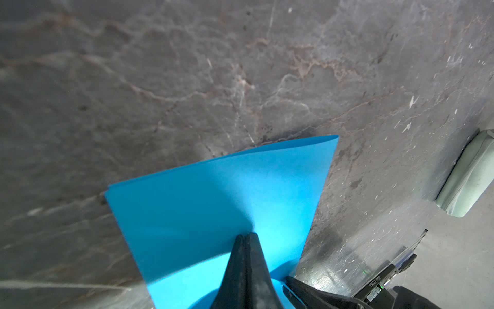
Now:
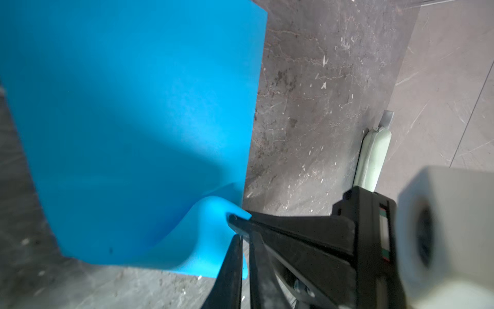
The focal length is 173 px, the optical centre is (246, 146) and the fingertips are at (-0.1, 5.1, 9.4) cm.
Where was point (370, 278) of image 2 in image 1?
out of view
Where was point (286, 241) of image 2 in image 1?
out of view
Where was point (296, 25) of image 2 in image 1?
[370, 92]
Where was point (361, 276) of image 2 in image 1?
out of view
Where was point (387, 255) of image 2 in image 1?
out of view
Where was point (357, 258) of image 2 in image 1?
out of view
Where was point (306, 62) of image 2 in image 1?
[382, 120]
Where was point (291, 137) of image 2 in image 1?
[352, 196]
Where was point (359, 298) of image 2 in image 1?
out of view
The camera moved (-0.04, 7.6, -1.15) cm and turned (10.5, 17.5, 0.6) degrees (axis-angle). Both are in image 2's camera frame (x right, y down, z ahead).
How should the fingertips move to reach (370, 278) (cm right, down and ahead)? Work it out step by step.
In image 1: out of view, so can't triangulate
Estimated depth: about 9.0 cm
Right of the camera: about 6.5 cm
Down from the camera: about 6.4 cm
From the fingertips = (right, down, depth) - fingertips = (6.5, 6.4, 9.0) - (-0.1, 5.1, 9.4) = (6.6, 1.3, -0.4) cm
Is that point where the fingertips would close? no
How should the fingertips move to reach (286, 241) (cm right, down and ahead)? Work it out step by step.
In image 1: out of view, so can't triangulate
Estimated depth: about 10.5 cm
Right of the camera: about 2.5 cm
Down from the camera: about 5.4 cm
From the fingertips = (right, down, depth) - fingertips = (2.5, 5.4, 10.5) - (-0.1, 5.1, 9.4) = (2.6, 0.3, 1.1) cm
Is that point where the fingertips would close? maybe
